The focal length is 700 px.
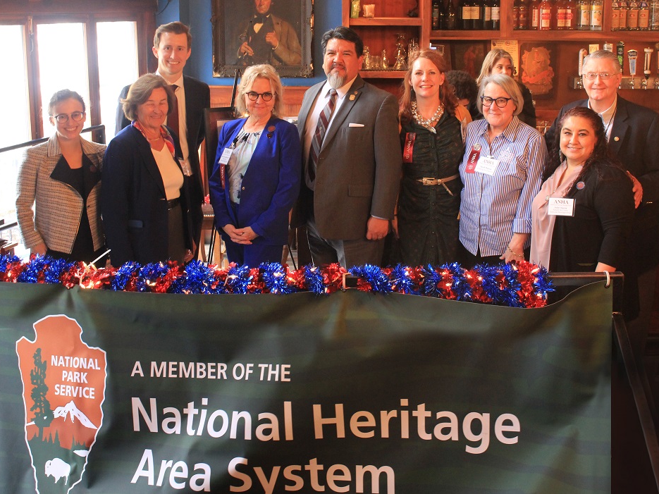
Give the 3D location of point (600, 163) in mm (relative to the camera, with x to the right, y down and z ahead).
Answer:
(1070, -328, 2759)

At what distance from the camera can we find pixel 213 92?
252 inches

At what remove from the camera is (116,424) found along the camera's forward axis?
5.53 feet

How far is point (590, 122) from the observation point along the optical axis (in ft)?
9.13

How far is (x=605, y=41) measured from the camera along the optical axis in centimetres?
586

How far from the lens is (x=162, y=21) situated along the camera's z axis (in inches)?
252

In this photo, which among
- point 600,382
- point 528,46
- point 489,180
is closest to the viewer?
point 600,382

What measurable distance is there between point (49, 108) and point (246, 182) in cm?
90

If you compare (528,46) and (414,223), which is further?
(528,46)

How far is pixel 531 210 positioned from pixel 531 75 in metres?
3.45

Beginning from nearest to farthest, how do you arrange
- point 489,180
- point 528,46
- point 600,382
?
point 600,382, point 489,180, point 528,46

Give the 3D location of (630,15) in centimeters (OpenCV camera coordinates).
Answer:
(247, -190, 574)

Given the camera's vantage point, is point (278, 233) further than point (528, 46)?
No

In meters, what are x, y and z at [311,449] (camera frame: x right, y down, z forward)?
(-0.04, 0.48, 1.65)

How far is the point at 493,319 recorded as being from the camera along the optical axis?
62.9 inches

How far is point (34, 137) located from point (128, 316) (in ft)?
18.5

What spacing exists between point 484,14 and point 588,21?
857mm

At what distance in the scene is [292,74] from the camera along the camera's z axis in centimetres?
642

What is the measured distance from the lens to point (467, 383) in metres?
1.62

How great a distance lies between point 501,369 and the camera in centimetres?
161

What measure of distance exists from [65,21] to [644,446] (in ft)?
19.6

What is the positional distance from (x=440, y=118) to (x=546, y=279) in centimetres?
171

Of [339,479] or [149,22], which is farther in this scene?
[149,22]
